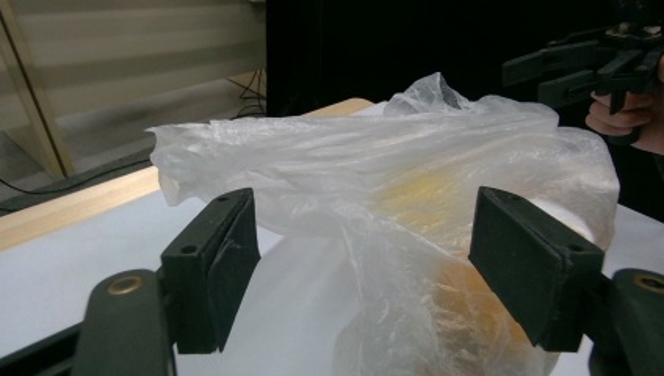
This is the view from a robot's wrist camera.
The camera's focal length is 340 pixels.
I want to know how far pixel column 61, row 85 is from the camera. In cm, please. 124
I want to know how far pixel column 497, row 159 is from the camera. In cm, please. 16
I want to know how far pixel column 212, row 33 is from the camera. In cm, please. 165
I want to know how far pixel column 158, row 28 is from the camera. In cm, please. 144
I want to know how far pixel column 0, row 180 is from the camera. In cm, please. 120
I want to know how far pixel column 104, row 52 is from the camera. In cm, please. 131
